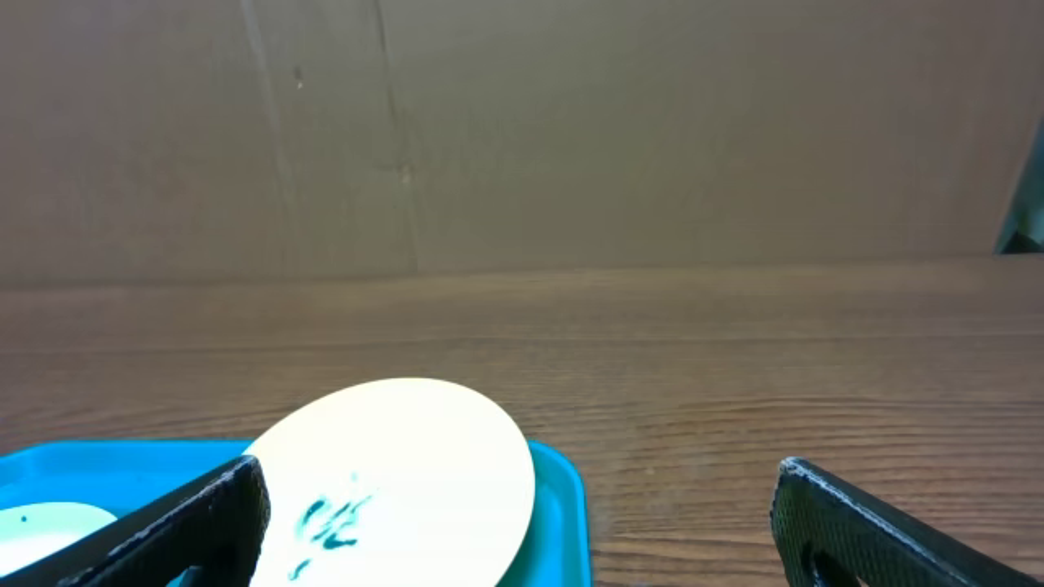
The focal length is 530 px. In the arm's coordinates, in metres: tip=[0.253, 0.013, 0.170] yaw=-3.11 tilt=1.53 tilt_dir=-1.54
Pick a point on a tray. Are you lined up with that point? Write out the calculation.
Tray: at (106, 473)
Going straight down, the gripper lands: below the image
Error right in the image: about -0.297 m
Error up in the image: about 0.197 m
Image right, in the arm's axes = (cos(yaw), sin(yaw)) = (cos(-3.11), sin(-3.11)) = (-1.000, -0.032)
Image up, in the arm's axes = (-sin(yaw), cos(yaw)) = (0.032, -1.000)
Move = error right * image right + error up * image up = -0.297 * (-1.000, -0.032) + 0.197 * (0.032, -1.000) = (0.303, -0.187) m
Goal = tip + move = (0.253, 0.013) + (0.303, -0.187) = (0.556, -0.174) m
Distance to move = sqrt(0.303^2 + (-0.187)^2) = 0.356 m
Lined up (within 0.02 m)? 0.356 >= 0.02, so no
